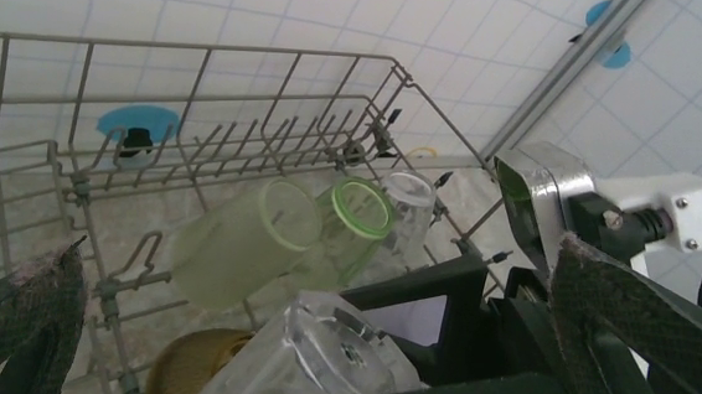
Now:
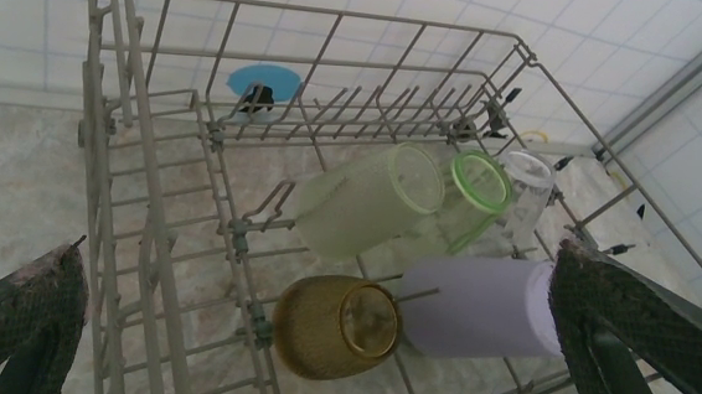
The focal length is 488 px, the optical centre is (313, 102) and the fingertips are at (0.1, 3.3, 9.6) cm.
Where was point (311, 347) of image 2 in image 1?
out of view
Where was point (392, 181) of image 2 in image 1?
[264, 222]
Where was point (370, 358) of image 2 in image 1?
out of view
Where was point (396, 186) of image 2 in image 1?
[268, 226]
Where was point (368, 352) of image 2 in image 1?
out of view
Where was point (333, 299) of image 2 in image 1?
[204, 359]
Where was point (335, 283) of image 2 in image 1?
[209, 340]
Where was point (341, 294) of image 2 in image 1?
[213, 353]
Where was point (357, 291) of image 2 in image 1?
[231, 347]
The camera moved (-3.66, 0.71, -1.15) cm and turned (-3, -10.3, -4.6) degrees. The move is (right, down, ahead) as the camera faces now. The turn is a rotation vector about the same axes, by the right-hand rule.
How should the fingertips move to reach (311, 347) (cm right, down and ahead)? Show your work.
Match in image 1: out of view, so can't triangulate
Depth by eye ≈ 32.1 cm
Right of the camera ≈ -0.1 cm
Down from the camera ≈ 16.3 cm
Offset = (right, down, depth) - fingertips = (-0.1, 16.3, 32.1) - (0.1, 3.3, 9.6) = (-0.2, 13.0, 22.5) cm
If I closed now, would that point be between the fingertips? no
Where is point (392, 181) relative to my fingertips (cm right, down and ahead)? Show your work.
Match in image 1: (264, 222)
Lens distortion: small
Without the rotation = (264, 222) rotated by (3, 10.3, 4.6) degrees = (344, 194)
Disparity in x = 344 - 392 = -48 px
Pixels from centre = 344 - 313 = 31 px
Depth = (focal length × move right - pixels from centre × move ahead) / disparity = (488 × (-3.66) - 31 × (-1.15)) / (-48) = (-1786.08 - (-35.65)) / (-48) = -1750.43 / (-48) = 36.5 cm
Right of the camera = (x - centre x) × depth / focal length = (392 - 313) × 36.5 / 488 = 5.9 cm
Down from the camera = (y - centre y) × depth / focal length = (181 - 102) × 36.5 / 488 = 5.9 cm
Offset = (right, down, depth) - fingertips = (5.9, 5.9, 36.5) - (0.1, 3.3, 9.6) = (5.8, 2.6, 26.9) cm
If I closed now, would that point be between the fingertips? no
